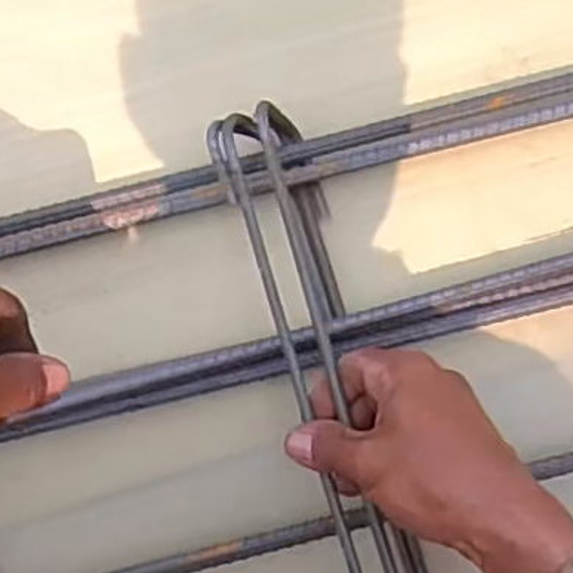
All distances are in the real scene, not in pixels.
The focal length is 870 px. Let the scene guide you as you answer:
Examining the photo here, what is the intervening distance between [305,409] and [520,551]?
0.465ft

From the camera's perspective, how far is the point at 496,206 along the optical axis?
21.63 inches

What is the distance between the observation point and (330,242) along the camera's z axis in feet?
1.79

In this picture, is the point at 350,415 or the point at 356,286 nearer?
the point at 350,415

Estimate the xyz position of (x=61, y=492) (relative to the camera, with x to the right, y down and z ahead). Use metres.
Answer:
(-0.137, 0.125, 0.530)

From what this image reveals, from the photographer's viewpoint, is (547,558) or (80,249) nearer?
(547,558)

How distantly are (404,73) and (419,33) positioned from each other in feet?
0.09

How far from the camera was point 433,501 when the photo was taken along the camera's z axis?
38.1 cm

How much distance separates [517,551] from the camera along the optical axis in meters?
0.36

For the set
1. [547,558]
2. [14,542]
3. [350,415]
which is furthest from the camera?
[14,542]

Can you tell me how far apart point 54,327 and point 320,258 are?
6.93 inches

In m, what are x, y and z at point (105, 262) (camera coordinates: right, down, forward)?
(-0.115, -0.015, 0.553)

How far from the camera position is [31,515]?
1.725 feet

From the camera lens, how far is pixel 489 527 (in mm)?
369

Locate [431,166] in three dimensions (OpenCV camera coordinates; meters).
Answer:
(0.093, -0.077, 0.558)

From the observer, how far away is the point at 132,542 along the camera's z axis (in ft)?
1.74

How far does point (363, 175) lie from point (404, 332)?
0.349ft

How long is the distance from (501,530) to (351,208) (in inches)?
9.61

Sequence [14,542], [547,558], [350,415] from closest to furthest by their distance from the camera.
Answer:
1. [547,558]
2. [350,415]
3. [14,542]

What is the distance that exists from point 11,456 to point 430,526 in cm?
27.1

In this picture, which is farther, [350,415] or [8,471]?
[8,471]

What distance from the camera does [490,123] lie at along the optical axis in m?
0.53

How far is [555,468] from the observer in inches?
20.03
